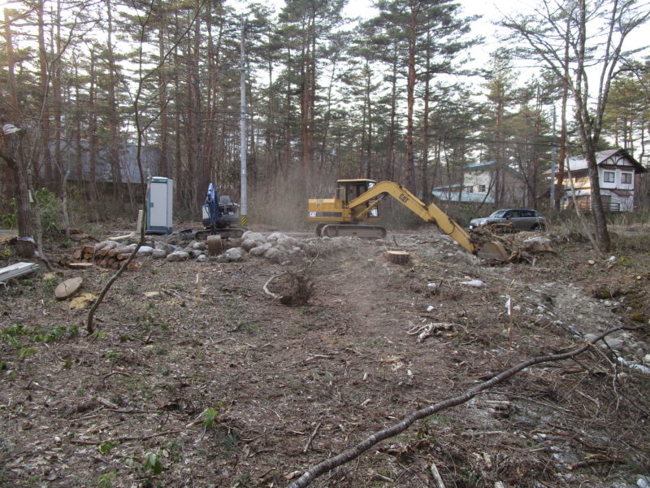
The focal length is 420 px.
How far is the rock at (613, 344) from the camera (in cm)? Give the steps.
Edge pixels: (599, 342), (624, 345)
Real span ≈ 36.3 cm
Span in pixels = √((624 - 599)² + (345 - 342)²) = 25 px
Distance = focal length · real span / span in pixels = 420 · 36.3 / 25 = 609.8 cm
